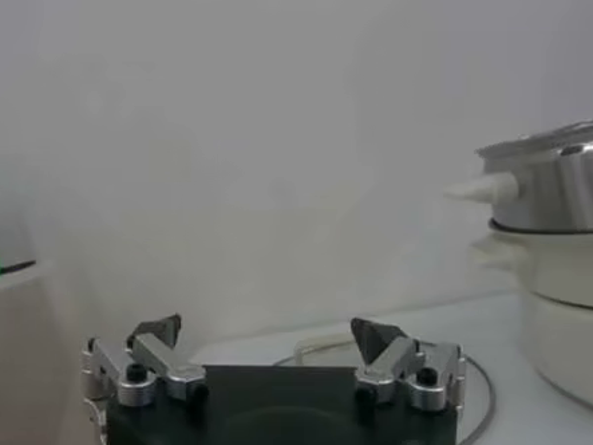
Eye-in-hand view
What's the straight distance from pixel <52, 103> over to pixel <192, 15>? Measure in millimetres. Approx. 298 mm.
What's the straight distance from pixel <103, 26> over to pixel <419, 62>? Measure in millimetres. Approx. 517 mm.
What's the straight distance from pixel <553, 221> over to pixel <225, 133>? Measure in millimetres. Approx. 494 mm.
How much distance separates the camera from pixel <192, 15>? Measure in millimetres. Approx. 690 mm.
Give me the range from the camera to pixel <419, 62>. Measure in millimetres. Approx. 660 mm.
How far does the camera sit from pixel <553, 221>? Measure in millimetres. Approx. 355 mm.
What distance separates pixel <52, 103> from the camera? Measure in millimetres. Approx. 743 mm.
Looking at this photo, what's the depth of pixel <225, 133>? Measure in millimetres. Approx. 710 mm.
